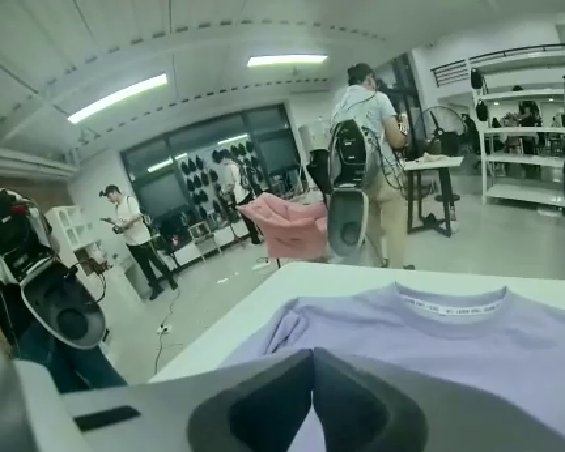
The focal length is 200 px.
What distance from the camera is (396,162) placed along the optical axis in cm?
109.7

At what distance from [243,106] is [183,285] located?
361.2cm

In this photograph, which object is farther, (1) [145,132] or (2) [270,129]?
(2) [270,129]

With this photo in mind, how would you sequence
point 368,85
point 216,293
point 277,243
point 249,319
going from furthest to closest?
point 216,293
point 277,243
point 368,85
point 249,319

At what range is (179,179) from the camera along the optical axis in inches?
150.32

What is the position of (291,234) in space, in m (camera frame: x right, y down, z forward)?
(0.071, 0.072, 1.688)

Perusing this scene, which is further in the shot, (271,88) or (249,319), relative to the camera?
(271,88)

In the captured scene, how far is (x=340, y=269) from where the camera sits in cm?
40.0

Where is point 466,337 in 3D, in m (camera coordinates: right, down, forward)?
(0.204, 0.121, 0.140)

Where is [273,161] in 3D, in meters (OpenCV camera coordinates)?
(-0.207, -1.456, 4.427)

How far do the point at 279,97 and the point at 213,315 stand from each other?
4356 millimetres

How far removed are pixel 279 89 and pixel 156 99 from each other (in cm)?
242.3

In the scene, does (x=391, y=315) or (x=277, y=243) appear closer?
(x=391, y=315)

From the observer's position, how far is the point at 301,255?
1.77m

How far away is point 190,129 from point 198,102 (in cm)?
57.3

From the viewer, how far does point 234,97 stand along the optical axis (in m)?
3.69

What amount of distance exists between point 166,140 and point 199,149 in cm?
67.5

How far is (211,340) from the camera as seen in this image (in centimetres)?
32.5

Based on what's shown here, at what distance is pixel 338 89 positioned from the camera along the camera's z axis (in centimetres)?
441.5

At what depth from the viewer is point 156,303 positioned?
8.472 feet

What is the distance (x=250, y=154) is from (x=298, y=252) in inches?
125.00

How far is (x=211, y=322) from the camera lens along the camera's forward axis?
172.1 centimetres

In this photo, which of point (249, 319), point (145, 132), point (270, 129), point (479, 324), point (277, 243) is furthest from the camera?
point (270, 129)
